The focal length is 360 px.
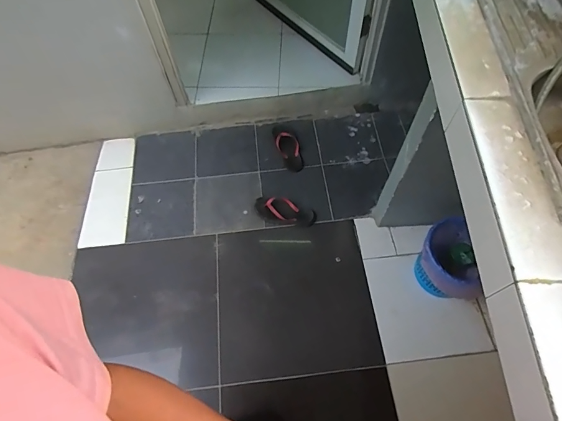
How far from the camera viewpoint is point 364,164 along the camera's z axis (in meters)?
1.696

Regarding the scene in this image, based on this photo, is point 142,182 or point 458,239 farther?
point 142,182

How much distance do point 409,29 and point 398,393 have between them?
138.4 centimetres

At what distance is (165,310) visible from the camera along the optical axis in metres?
1.390

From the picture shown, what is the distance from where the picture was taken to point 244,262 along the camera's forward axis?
1508 millimetres

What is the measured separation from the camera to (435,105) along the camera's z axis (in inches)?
35.90

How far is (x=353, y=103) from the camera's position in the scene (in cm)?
183.7

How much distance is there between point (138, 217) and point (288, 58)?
1.043 m

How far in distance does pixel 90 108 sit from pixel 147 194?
495mm

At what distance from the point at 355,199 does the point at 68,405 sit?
143.4 centimetres

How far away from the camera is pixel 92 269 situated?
1475mm

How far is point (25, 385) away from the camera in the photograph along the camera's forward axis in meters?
0.237

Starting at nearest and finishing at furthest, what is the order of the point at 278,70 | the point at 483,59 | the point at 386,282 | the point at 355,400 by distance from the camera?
the point at 483,59, the point at 355,400, the point at 386,282, the point at 278,70

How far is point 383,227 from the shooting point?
152.9cm

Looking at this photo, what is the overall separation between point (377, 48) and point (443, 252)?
90.9cm

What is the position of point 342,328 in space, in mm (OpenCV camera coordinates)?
(234, 445, 1367)

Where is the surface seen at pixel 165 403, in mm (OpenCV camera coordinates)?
(-122, 203, 382)

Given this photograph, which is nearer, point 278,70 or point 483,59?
point 483,59

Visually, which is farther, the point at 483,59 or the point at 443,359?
the point at 443,359

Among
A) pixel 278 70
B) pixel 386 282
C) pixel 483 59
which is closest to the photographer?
pixel 483 59

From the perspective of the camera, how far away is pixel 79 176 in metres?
1.743

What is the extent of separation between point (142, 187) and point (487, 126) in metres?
1.429

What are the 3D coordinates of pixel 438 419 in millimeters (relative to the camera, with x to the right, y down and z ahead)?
(507, 673, 1160)
